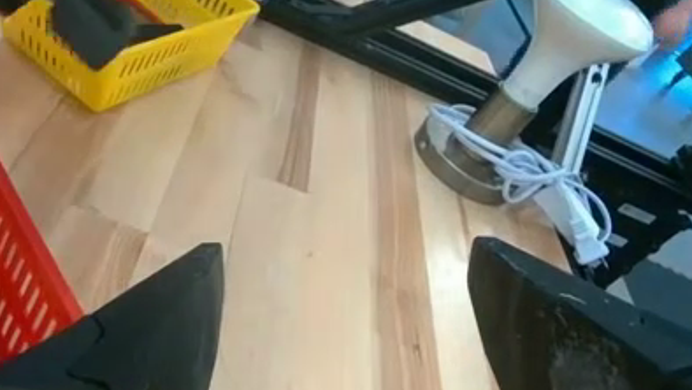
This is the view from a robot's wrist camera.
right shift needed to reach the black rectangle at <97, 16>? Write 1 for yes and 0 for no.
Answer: 0
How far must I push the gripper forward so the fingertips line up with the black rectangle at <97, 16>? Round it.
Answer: ~15 centimetres
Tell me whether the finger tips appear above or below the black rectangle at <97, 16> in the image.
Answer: below
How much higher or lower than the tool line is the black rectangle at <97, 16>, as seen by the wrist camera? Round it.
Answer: 3 centimetres up
